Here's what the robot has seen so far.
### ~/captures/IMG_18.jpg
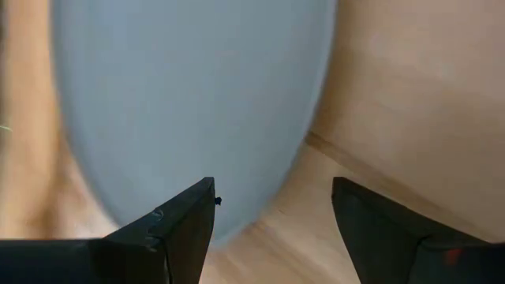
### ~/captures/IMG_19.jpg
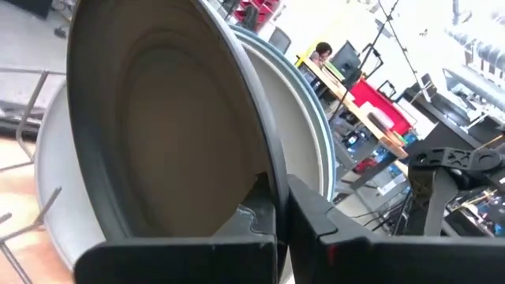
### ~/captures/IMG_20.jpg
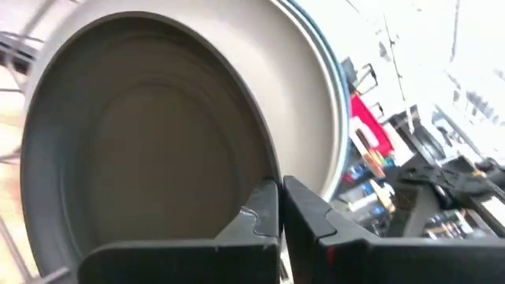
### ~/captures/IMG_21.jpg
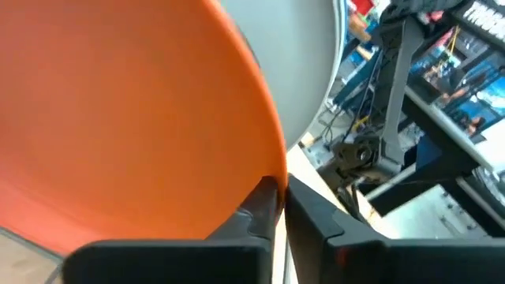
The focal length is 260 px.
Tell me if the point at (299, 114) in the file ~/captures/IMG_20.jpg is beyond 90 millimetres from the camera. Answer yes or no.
Yes.

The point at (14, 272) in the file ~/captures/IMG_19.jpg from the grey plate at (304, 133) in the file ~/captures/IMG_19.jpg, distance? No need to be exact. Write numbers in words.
Three hundred five millimetres.

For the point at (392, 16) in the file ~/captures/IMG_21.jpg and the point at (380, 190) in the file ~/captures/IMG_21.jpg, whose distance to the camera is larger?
The point at (380, 190) in the file ~/captures/IMG_21.jpg.

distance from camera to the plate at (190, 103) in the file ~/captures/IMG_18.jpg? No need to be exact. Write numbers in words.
One hundred fifty-seven millimetres.

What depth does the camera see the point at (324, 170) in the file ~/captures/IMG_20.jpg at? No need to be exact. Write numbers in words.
One hundred ninety-five millimetres.

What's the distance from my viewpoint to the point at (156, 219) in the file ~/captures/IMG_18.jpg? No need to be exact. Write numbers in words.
Sixty-seven millimetres.

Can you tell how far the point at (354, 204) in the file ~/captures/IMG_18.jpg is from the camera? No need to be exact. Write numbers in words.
Ninety millimetres.

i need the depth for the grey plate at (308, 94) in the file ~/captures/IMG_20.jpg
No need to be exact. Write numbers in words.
One hundred ninety-three millimetres.

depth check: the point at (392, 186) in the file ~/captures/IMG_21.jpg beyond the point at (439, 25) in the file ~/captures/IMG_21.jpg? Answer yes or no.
Yes.

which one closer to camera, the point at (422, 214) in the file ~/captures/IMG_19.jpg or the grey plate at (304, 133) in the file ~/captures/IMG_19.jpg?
The grey plate at (304, 133) in the file ~/captures/IMG_19.jpg.

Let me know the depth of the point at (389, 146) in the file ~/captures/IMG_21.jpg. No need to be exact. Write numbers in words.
Four hundred eighteen millimetres.

